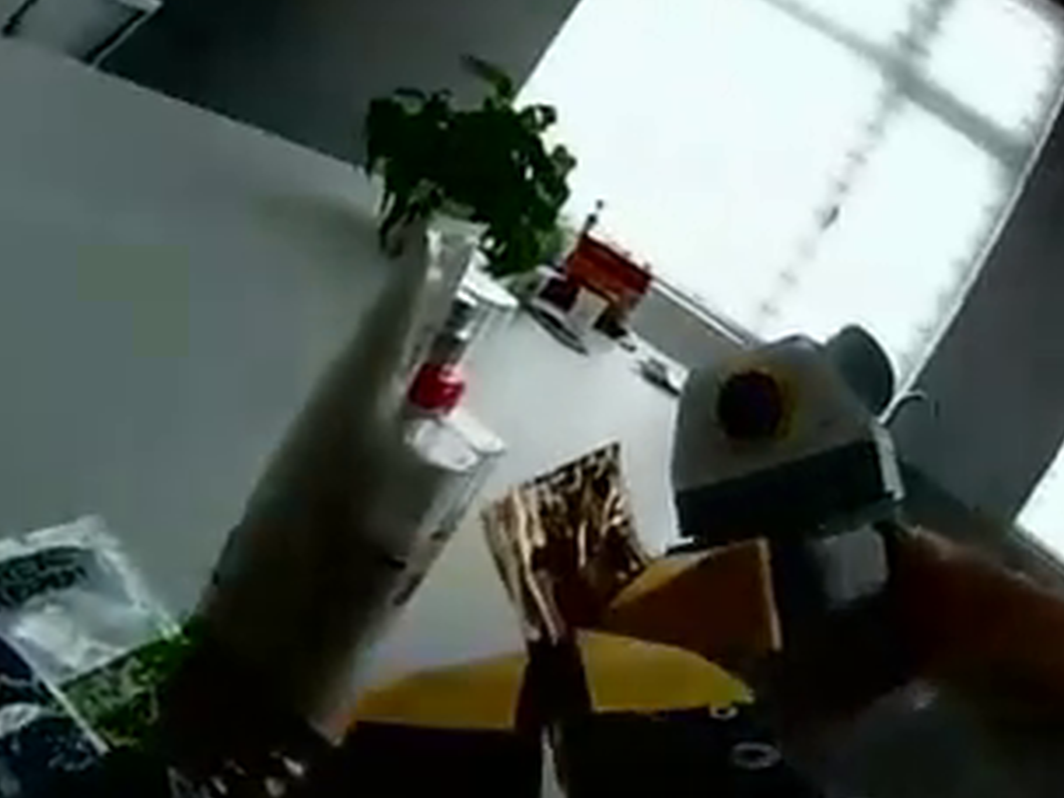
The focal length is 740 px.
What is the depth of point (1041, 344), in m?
2.243
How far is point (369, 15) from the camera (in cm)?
281.3
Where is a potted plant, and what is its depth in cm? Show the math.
Location: (481, 162)
Opposite edges: (364, 145), (568, 181)
Apparent span = √((568 - 364)² + (181 - 145)²) = 207 px
True span ≈ 33.6 cm
Depth = focal length × true span / apparent span = 740 × 33.6 / 207 = 120.1 cm
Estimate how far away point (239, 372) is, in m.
0.466
